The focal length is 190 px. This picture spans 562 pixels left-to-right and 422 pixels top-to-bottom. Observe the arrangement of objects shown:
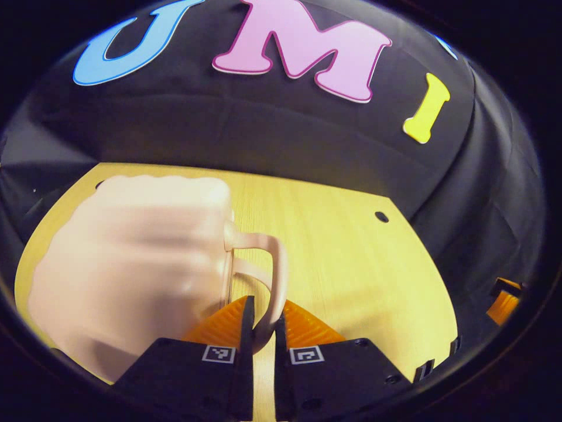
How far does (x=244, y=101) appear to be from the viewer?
0.375 meters

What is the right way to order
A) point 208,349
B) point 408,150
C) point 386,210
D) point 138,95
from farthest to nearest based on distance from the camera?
point 386,210, point 408,150, point 138,95, point 208,349

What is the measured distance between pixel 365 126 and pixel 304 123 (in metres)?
0.183

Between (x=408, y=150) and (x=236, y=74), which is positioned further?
(x=408, y=150)

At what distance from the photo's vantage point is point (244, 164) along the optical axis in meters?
0.545

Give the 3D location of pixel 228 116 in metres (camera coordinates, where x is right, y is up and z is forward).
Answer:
(-0.126, 0.270, 0.404)

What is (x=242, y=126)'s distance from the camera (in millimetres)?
435

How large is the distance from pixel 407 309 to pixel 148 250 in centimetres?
55.0

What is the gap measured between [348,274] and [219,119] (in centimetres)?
52.8

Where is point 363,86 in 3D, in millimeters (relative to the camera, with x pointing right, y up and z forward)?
(228, 371, 354)

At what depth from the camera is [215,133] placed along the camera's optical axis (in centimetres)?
44.0

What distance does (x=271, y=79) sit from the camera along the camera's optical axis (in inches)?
13.16

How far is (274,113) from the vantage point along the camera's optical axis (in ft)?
1.358

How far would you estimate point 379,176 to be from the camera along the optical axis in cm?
62.3

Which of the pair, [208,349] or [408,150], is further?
[408,150]

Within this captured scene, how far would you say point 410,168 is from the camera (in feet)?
1.948

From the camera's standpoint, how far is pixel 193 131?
422mm

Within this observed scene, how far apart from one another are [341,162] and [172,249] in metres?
0.553

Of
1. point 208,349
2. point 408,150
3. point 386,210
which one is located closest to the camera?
point 208,349

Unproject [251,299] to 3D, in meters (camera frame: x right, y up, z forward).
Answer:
(-0.022, -0.078, 0.130)

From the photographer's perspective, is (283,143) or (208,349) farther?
(283,143)

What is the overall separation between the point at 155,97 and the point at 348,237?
0.660 meters

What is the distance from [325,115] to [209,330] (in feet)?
1.736
